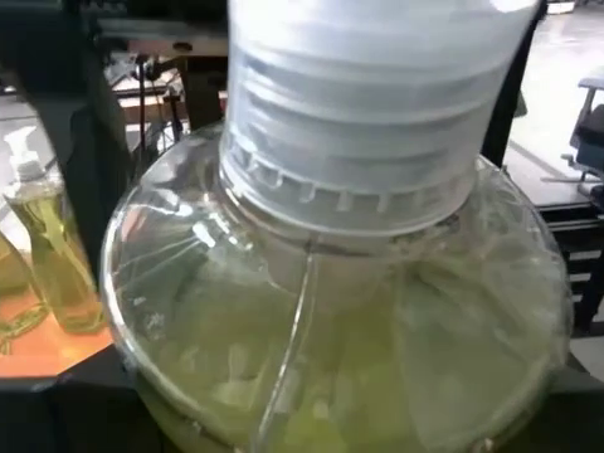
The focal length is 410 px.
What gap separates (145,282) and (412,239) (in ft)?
0.150

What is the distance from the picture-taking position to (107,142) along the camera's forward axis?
115mm

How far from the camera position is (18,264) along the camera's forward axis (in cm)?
48.7

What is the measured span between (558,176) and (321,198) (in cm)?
272.4

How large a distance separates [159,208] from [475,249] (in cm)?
5.8

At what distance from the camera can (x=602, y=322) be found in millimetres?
1641

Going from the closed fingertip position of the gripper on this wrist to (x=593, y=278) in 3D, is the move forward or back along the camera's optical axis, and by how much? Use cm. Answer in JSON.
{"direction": "forward", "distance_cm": 54.3}

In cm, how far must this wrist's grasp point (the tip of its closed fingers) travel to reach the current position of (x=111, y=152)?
7.2

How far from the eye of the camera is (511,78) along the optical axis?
490 millimetres

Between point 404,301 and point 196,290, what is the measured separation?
34mm

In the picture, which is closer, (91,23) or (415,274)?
(415,274)

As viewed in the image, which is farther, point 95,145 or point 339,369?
point 95,145

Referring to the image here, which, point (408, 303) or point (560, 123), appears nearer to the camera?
point (408, 303)

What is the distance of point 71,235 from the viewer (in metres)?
0.451

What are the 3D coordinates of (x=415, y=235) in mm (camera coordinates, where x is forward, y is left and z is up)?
(71, -19, -2)

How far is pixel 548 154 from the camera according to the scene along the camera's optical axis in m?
2.597

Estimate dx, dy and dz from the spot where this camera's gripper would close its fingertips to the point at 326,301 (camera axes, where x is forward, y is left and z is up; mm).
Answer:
(-43, -2, 8)

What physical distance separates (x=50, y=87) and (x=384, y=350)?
0.348 feet

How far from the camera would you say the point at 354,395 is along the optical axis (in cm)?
6.2

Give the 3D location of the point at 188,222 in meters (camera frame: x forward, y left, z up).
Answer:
(0.074, 0.021, 0.001)

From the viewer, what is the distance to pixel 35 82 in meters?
0.103

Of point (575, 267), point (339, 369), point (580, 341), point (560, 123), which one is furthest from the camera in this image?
point (560, 123)

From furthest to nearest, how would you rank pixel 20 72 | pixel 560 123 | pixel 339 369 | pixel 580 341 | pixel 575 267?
1. pixel 560 123
2. pixel 580 341
3. pixel 575 267
4. pixel 20 72
5. pixel 339 369

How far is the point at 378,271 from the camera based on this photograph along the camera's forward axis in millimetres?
69

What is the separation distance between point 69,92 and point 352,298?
0.094 metres

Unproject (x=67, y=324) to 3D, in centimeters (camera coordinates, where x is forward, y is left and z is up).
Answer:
(48.7, 29.5, -12.2)

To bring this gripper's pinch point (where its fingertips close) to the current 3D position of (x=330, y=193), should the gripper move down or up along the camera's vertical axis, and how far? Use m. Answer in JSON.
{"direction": "up", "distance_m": 0.025}
